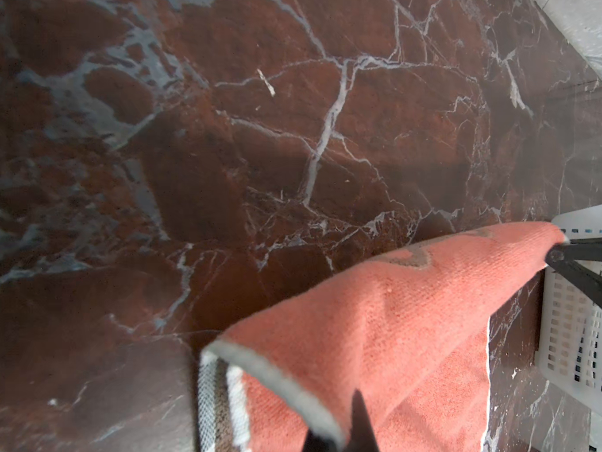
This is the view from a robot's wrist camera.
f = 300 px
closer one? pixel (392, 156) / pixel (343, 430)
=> pixel (343, 430)
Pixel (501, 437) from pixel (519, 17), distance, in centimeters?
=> about 42.4 cm
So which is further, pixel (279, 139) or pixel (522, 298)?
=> pixel (522, 298)
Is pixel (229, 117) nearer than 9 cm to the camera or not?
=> no
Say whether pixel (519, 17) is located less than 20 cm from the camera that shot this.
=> no
